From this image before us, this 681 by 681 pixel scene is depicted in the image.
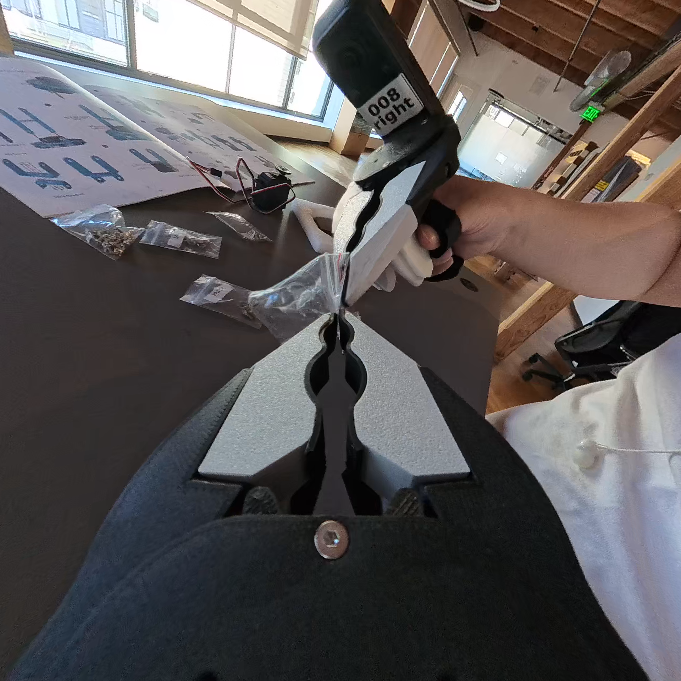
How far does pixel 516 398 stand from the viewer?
2218mm

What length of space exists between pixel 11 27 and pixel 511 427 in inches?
160.98

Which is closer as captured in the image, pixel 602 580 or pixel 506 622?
pixel 506 622

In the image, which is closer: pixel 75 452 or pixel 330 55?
pixel 75 452

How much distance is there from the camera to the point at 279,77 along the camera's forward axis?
167.34 inches

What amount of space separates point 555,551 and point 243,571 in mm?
55

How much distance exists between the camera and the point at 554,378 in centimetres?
238.0

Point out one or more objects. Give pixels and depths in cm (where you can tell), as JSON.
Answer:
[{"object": "small clear zip bag", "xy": [294, 294]}, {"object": "dark table", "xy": [92, 368], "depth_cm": 15.7}]

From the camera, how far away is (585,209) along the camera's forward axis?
24.8 centimetres

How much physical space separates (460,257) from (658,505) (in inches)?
7.98

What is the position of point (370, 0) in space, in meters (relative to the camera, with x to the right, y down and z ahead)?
(0.016, -0.189, 0.159)

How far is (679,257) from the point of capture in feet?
0.85

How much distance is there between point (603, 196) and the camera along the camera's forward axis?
14.241ft

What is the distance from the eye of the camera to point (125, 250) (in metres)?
0.23

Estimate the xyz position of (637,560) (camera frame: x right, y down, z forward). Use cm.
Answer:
(15.8, 11.7, 15.2)

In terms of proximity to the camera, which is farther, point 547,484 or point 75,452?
point 547,484

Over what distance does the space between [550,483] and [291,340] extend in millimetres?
223

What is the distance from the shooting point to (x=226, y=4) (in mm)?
3146
